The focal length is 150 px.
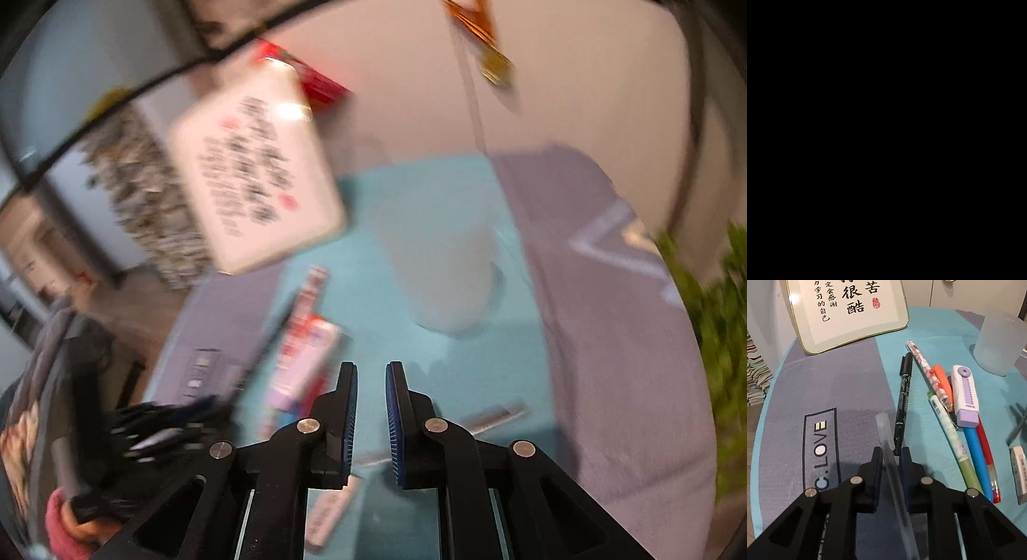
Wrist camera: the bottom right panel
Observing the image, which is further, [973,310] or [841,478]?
[973,310]

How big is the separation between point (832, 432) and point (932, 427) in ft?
0.320

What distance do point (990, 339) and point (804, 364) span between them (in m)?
0.278

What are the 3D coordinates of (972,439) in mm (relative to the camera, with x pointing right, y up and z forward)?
(81, -19, 126)

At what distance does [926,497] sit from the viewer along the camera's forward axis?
0.236 feet

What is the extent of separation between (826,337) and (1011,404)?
29.3 cm

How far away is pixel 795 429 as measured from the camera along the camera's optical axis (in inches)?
5.56

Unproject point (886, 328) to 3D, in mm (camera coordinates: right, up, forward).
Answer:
(-2, 159, 223)

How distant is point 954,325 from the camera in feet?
0.856

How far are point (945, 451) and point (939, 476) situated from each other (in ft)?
0.080

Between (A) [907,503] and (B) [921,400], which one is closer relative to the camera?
(A) [907,503]

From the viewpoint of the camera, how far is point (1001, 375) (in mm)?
182

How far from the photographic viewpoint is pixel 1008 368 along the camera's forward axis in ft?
0.549

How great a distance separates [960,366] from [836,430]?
0.493 feet

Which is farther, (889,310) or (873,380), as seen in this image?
(889,310)

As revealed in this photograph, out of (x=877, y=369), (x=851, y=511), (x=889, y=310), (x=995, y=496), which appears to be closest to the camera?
(x=851, y=511)

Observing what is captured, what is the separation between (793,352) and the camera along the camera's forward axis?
21.6cm

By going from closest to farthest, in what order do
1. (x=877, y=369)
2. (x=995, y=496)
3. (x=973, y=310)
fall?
(x=995, y=496) < (x=877, y=369) < (x=973, y=310)

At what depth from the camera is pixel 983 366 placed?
0.607 ft

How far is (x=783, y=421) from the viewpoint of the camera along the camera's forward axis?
146 millimetres

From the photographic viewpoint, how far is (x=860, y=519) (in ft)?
0.328

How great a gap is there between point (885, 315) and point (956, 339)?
0.137m

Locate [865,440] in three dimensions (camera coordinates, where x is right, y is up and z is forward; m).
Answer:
(-0.020, -0.018, 0.136)
